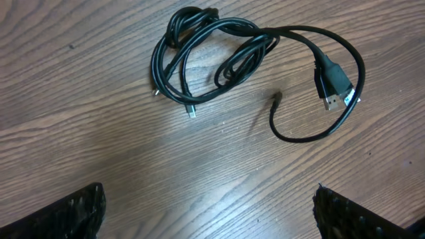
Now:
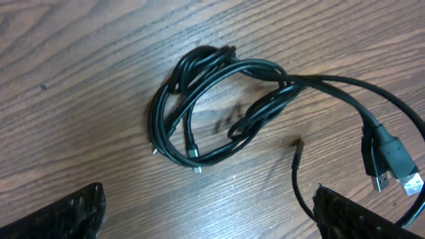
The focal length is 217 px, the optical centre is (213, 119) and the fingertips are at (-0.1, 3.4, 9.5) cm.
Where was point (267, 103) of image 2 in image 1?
[242, 49]
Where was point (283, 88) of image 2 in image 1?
[256, 37]
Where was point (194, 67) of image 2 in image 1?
[184, 23]
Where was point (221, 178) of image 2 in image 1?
[213, 123]
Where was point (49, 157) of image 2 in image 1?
[75, 101]
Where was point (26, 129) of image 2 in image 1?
[59, 79]
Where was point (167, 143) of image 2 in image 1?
[166, 82]
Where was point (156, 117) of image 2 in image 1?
[157, 61]
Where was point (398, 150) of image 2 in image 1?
[338, 72]
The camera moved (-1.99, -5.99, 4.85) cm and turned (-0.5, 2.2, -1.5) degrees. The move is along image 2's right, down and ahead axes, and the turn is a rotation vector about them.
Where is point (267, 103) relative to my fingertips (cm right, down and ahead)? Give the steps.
Match in image 1: (242, 49)
Lens distortion: small
With the camera's turn undone = (242, 49) rotated by (0.5, -2.2, 1.5) degrees = (235, 48)
Parallax in y = 48 - 103 = -55 px
Pixels from centre = 48 - 119 = -71 px
Depth = (focal length * move down - pixels from centre * move ahead) / parallax = (217 * (-5.99) - (-71) * 4.85) / (-55) = (-1299.83 - (-344.35)) / (-55) = -955.48 / (-55) = 17.4 cm
Right of the camera = (x - centre x) * depth / focal length = (267 - 213) * 17.4 / 217 = 4.3 cm
Down from the camera = (y - centre y) * depth / focal length = (103 - 119) * 17.4 / 217 = -1.3 cm
From the fingertips = (right, down, depth) - fingertips = (4.3, -1.3, 17.4) - (-0.1, 3.4, 9.5) = (4.4, -4.7, 7.9) cm
Between the fingers? no
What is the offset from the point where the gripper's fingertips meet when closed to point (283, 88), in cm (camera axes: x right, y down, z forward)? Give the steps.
Match in image 1: (256, 37)
Lens distortion: small
With the camera's turn undone = (256, 37) rotated by (0.5, -2.2, 1.5) degrees = (250, 36)
Parallax in y = 36 - 88 = -52 px
Pixels from centre = 36 - 119 = -83 px
Depth = (focal length * move down - pixels from centre * move ahead) / parallax = (217 * (-5.99) - (-83) * 4.85) / (-52) = (-1299.83 - (-402.55)) / (-52) = -897.28 / (-52) = 17.3 cm
Right of the camera = (x - centre x) * depth / focal length = (283 - 213) * 17.3 / 217 = 5.6 cm
Down from the camera = (y - centre y) * depth / focal length = (88 - 119) * 17.3 / 217 = -2.5 cm
From the fingertips = (right, down, depth) - fingertips = (5.6, -2.5, 17.3) - (-0.1, 3.4, 9.5) = (5.7, -5.9, 7.8) cm
Between the fingers? no
